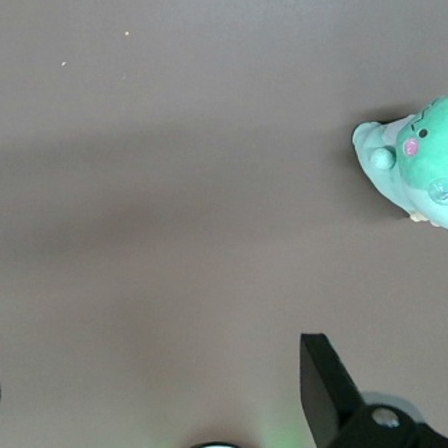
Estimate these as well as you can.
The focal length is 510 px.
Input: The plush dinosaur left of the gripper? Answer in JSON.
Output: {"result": false}
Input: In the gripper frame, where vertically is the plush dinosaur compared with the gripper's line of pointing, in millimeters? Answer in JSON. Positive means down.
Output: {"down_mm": -24}
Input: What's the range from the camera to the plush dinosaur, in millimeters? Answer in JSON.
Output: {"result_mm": 443}
